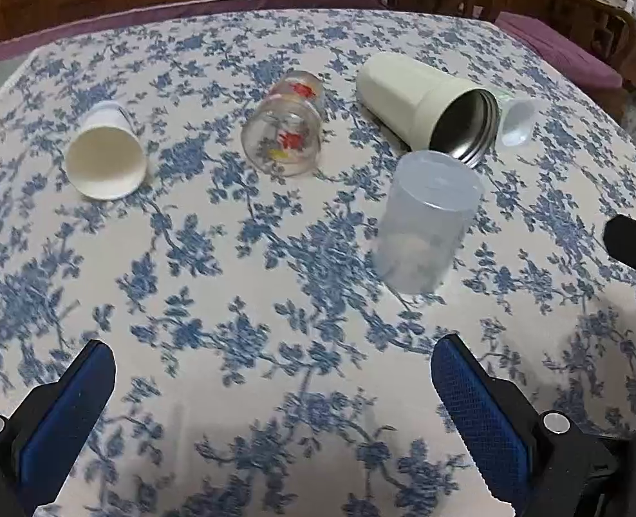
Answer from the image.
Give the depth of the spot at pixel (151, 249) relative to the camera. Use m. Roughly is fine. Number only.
0.28
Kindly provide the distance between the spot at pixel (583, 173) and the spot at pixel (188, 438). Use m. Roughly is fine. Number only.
0.47
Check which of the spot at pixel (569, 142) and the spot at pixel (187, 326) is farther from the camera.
spot at pixel (569, 142)
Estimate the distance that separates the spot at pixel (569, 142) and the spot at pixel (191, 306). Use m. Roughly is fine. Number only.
0.49
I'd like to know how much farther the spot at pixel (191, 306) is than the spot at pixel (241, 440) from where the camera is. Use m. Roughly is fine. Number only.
0.05
